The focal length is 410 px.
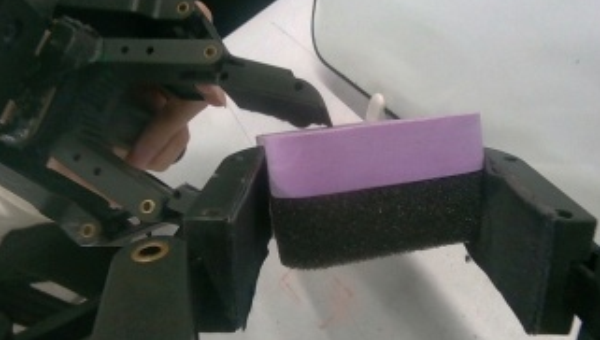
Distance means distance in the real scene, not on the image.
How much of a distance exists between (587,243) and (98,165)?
149 mm

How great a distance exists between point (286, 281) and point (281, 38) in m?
0.286

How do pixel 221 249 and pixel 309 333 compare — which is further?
pixel 309 333

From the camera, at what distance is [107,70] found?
0.513 feet

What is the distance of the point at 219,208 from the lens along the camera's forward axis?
74mm

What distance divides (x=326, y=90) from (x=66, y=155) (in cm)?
21.9

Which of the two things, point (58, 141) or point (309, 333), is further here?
point (309, 333)

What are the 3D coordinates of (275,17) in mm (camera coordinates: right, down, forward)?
(-28, -181, 478)

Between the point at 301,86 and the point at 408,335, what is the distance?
0.122m

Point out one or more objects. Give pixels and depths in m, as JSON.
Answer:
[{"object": "eraser", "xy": [372, 189], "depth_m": 0.087}]

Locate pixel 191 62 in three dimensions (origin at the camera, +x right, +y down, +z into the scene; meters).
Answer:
(-0.039, -0.039, 0.148)

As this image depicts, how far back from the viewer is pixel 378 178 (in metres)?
0.087

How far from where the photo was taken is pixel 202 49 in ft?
0.487

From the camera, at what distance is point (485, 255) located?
91 millimetres

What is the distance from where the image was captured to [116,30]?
0.551ft

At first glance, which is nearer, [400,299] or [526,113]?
[526,113]

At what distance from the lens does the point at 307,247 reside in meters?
0.089

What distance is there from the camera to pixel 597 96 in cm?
12.6
